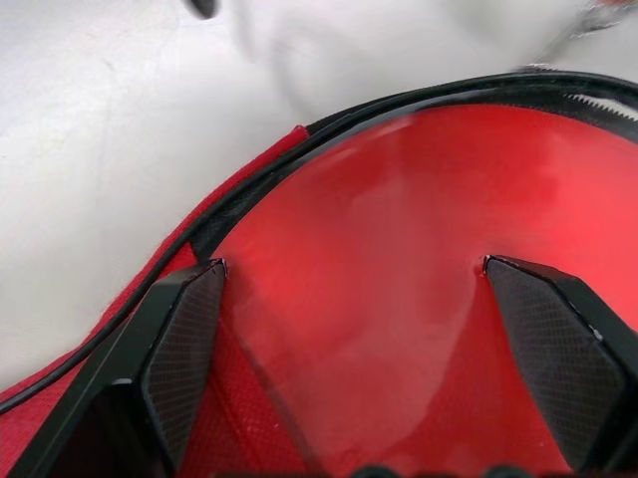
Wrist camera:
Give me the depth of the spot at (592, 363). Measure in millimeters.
64
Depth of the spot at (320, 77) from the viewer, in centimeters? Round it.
14
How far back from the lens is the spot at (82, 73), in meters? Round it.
0.14
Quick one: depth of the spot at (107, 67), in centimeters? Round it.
14
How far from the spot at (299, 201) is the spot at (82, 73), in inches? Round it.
4
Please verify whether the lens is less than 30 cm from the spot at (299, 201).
yes
